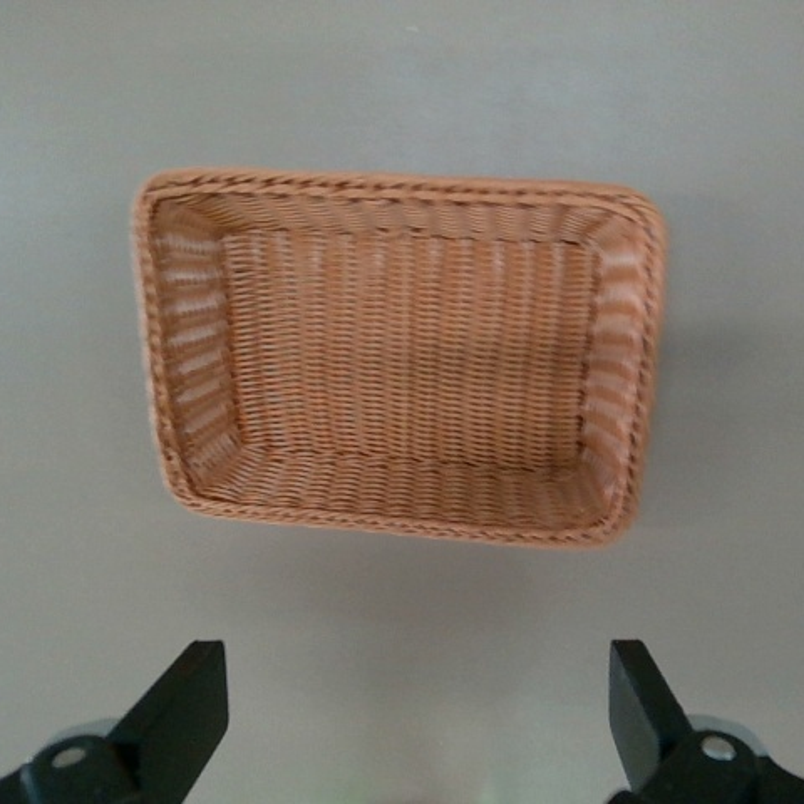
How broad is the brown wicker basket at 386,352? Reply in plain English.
I'd put it at 24.1 centimetres.

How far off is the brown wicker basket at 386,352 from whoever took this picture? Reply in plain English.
It's roughly 49.0 centimetres from the lens.

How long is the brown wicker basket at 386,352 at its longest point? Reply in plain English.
I make the brown wicker basket at 386,352 about 34.4 centimetres.

